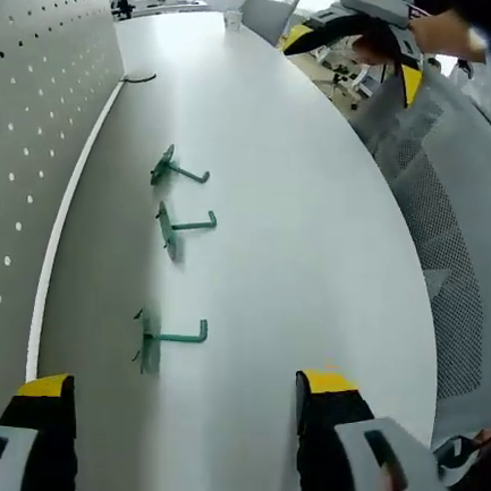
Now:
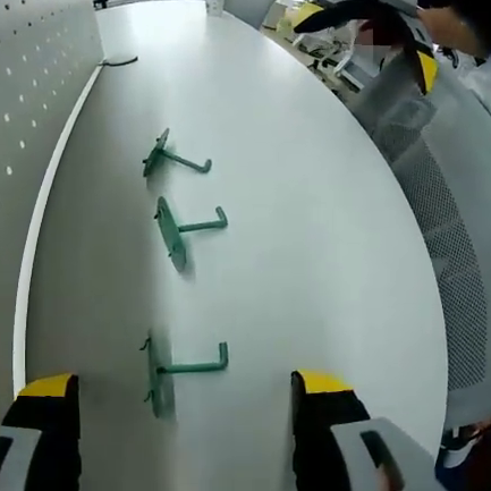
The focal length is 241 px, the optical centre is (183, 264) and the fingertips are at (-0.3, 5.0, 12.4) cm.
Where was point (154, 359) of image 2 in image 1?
[144, 327]
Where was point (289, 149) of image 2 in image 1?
[283, 162]
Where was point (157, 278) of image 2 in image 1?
[153, 265]
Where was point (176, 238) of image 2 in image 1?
[170, 234]
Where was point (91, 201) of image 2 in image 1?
[105, 203]
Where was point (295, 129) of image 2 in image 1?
[292, 144]
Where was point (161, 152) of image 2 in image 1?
[167, 164]
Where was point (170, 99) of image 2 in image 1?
[181, 116]
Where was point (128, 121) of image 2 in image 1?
[142, 134]
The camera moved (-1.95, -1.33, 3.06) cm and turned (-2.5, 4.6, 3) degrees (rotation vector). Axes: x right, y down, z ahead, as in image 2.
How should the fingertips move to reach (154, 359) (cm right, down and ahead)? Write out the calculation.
Match in image 1: (144, 327)
Lens distortion: small
Corrected for the turn = (144, 327) rotated by (2.5, -4.6, -3) degrees = (127, 319)
Shift in y = 319 - 359 = -40 px
Pixels from centre = 319 - 264 = 55 px
Depth = (focal length · move down - pixels from centre · move ahead) / shift = (241 · (-1.33) - 55 · 3.06) / (-40) = (-320.53 - 168.3) / (-40) = -488.83 / (-40) = 12.2 cm
Right of the camera ≈ -1.6 cm
Down from the camera ≈ 5.1 cm
Offset = (right, down, depth) - fingertips = (-1.6, 5.1, 12.2) - (-0.3, 5.0, 12.4) = (-1.3, 0.1, -0.2) cm
Between the fingers? yes
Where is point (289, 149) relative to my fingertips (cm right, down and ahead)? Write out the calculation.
Match in image 1: (283, 162)
Lens distortion: too large to triangulate
Depth ≈ 18.2 cm
Right of the camera ≈ 9.5 cm
Down from the camera ≈ -10.3 cm
Offset = (right, down, depth) - fingertips = (9.5, -10.3, 18.2) - (-0.3, 5.0, 12.4) = (9.8, -15.3, 5.8) cm
Between the fingers? no
